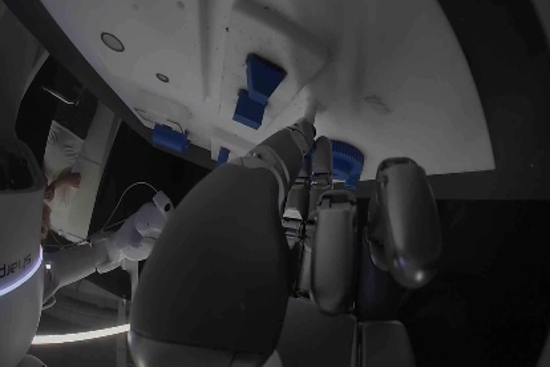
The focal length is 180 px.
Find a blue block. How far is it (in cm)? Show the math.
Position in the image: (249, 112)
Endpoints: (237, 106), (264, 113)
Span in pixels = sqrt((264 - 237)**2 + (113 - 106)**2) = 28 px
True span ~ 1.9 cm
Distance from the camera = focal length * true span / span in pixels = 180 * 1.9 / 28 = 12.2 cm
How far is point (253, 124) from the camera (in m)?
0.125
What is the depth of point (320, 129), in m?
0.148
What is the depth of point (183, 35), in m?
0.081
